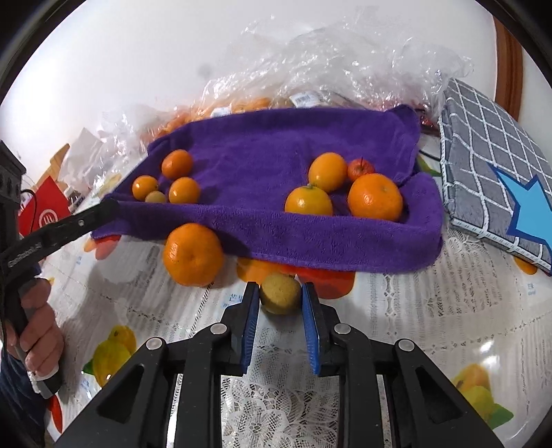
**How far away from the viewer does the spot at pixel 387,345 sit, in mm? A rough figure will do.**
68

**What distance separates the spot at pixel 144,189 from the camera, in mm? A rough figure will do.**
211

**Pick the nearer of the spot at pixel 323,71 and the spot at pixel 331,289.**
spot at pixel 331,289

